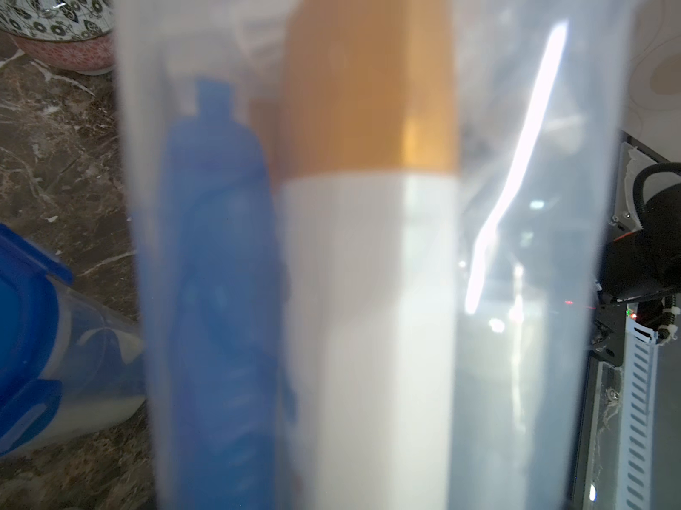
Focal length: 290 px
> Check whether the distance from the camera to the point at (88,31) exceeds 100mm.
Yes.
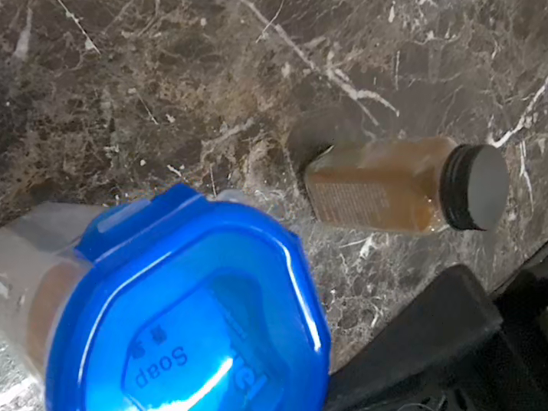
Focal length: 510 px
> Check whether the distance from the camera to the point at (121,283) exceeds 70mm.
Yes.
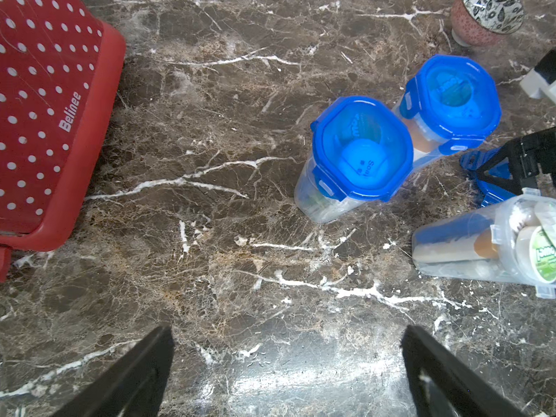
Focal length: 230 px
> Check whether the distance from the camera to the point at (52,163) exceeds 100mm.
Yes.
